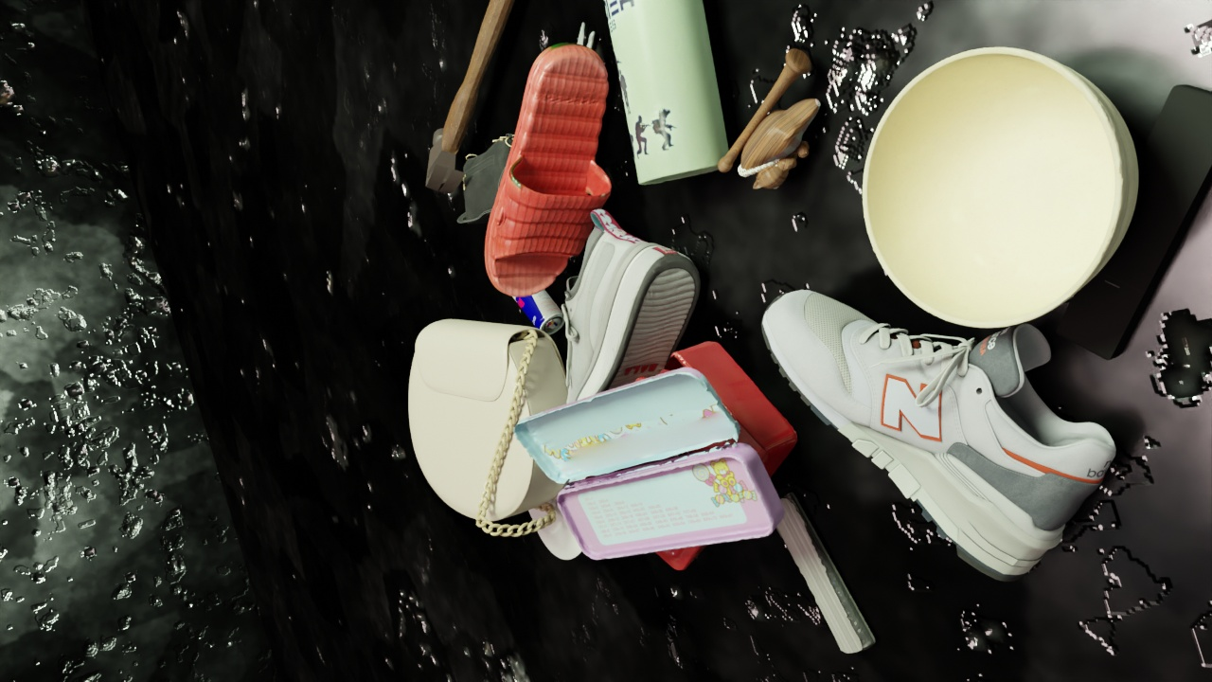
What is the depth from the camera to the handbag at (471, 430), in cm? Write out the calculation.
Edge pixels: (488, 322), (488, 522)
True span across the line of sight ~ 21.4 cm
Span in pixels = 522 - 322 = 200 px
Focal length ~ 870 px
Distance from the camera = focal length * true span / span in pixels = 870 * 21.4 / 200 = 93.1 cm
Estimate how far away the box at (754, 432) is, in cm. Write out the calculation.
Edge pixels: (694, 344), (684, 570)
True span across the line of sight ~ 19.8 cm
Span in pixels = sqrt((694 - 684)**2 + (570 - 344)**2) = 226 px
Distance from the camera = focal length * true span / span in pixels = 870 * 19.8 / 226 = 76.2 cm
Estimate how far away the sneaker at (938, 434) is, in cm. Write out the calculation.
Edge pixels: (791, 291), (1052, 548)
True span across the line of sight ~ 23.6 cm
Span in pixels = sqrt((1052 - 791)**2 + (548 - 291)**2) = 366 px
Distance from the camera = focal length * true span / span in pixels = 870 * 23.6 / 366 = 56.1 cm
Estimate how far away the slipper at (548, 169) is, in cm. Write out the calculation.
Edge pixels: (592, 49), (523, 296)
True span across the line of sight ~ 23.9 cm
Span in pixels = sqrt((592 - 523)**2 + (296 - 49)**2) = 256 px
Distance from the camera = focal length * true span / span in pixels = 870 * 23.9 / 256 = 81.2 cm
